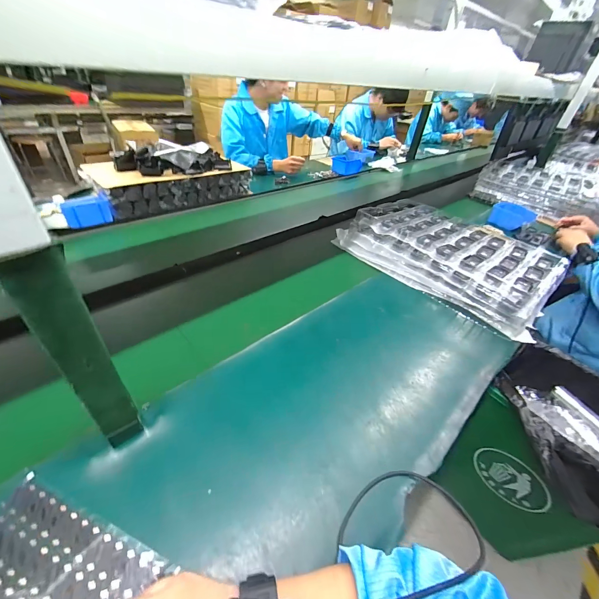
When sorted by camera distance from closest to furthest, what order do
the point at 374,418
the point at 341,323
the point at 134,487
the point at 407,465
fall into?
the point at 134,487
the point at 407,465
the point at 374,418
the point at 341,323

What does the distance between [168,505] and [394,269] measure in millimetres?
686

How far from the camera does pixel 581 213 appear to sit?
107.2cm

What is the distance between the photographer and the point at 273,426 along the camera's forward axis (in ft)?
1.40

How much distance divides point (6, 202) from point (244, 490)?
0.37 metres

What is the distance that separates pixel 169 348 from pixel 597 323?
46.25 inches

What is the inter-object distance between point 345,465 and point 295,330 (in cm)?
25.1

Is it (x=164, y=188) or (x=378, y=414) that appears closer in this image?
(x=378, y=414)

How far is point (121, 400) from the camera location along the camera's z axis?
13.38 inches

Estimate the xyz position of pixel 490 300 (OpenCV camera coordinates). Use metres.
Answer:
(0.429, 0.001, 0.645)

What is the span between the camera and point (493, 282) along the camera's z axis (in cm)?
65.0

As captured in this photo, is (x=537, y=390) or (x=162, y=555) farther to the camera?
(x=537, y=390)

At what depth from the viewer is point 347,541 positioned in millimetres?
330

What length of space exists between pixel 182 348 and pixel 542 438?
753 mm

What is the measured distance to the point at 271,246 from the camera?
887 mm

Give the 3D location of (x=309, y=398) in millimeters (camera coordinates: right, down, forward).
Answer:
(17, 163, 475)

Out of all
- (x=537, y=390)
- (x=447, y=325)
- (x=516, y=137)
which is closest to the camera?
(x=447, y=325)

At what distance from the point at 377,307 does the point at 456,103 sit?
7.348 ft

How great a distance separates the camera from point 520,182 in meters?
1.21

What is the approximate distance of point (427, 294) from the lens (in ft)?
2.45

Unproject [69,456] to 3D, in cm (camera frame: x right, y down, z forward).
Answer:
(-29.1, 19.8, 36.4)

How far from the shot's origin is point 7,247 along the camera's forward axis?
203 mm

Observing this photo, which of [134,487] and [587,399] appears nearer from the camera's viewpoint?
[134,487]
